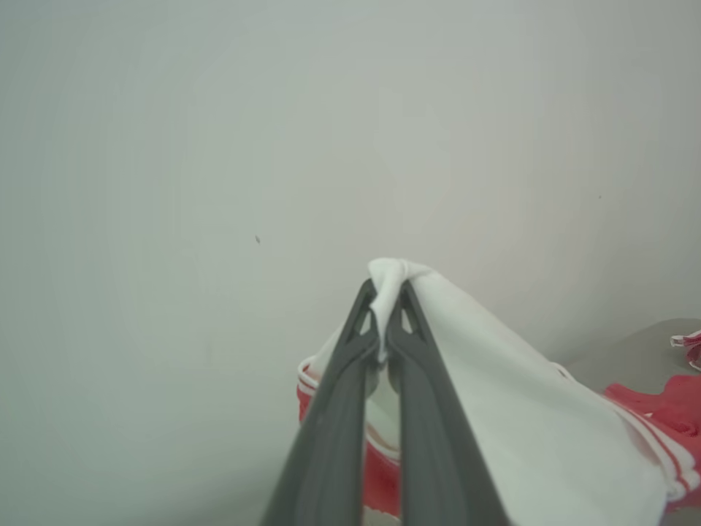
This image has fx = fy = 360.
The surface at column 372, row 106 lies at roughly 0.449 m from the camera.
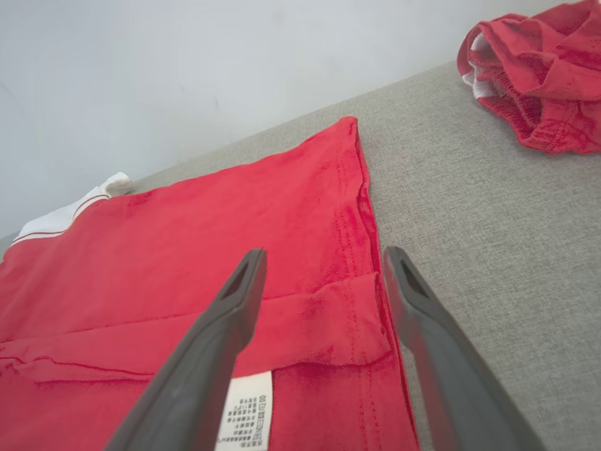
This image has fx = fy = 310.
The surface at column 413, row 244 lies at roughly 0.164 m from the camera.
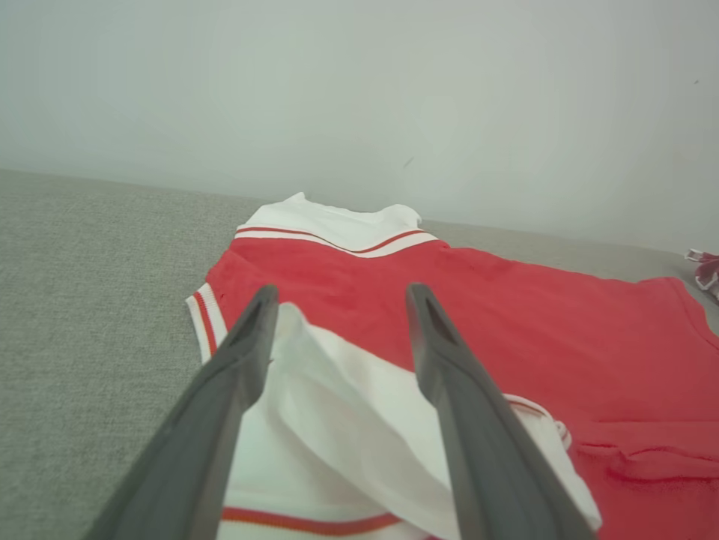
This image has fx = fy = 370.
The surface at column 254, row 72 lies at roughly 0.388 m from the camera.
